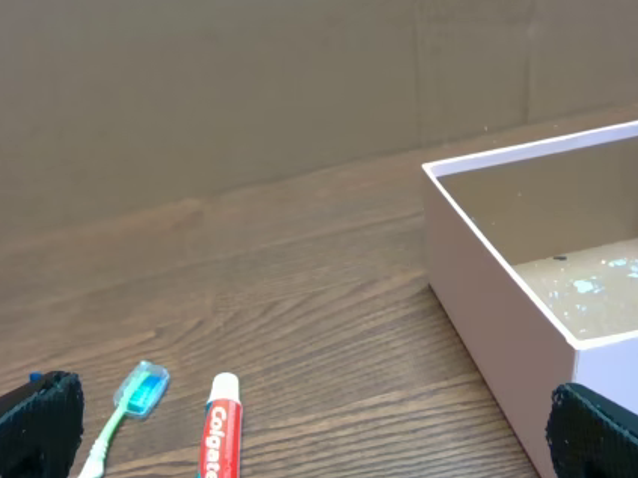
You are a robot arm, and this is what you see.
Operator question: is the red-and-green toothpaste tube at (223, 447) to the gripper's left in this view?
yes
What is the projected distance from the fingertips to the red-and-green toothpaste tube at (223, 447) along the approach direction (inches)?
4.6 in along the approach axis.
